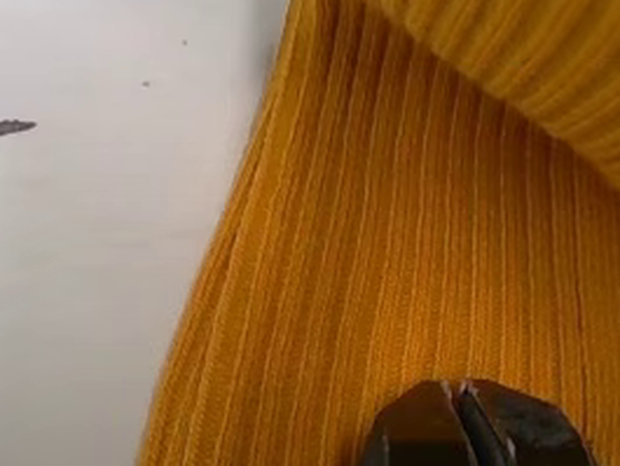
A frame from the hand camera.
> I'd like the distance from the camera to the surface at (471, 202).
about 10 cm
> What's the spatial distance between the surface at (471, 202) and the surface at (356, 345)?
about 2 cm
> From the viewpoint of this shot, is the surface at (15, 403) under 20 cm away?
yes
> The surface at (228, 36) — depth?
about 13 cm
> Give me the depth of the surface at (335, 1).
about 11 cm
